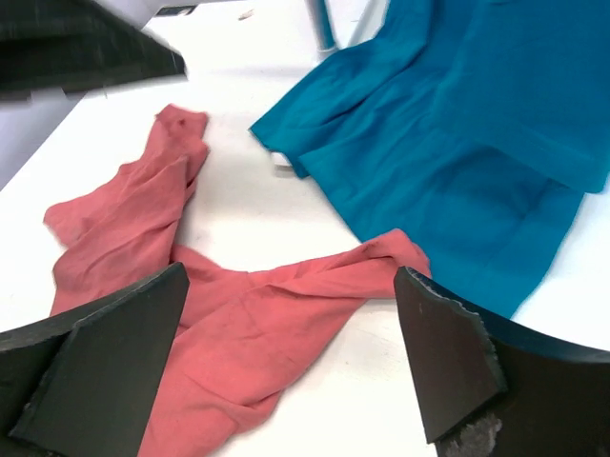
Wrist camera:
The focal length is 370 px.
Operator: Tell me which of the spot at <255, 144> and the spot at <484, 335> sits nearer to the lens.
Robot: the spot at <484, 335>
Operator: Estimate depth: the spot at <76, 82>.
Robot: 162 millimetres
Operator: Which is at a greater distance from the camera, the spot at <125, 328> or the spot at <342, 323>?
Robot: the spot at <342, 323>
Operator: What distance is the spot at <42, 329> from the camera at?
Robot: 83 millimetres
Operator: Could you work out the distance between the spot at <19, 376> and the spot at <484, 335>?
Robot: 91 millimetres
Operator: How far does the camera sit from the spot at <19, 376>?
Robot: 65 millimetres
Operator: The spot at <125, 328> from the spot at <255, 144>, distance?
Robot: 429 millimetres
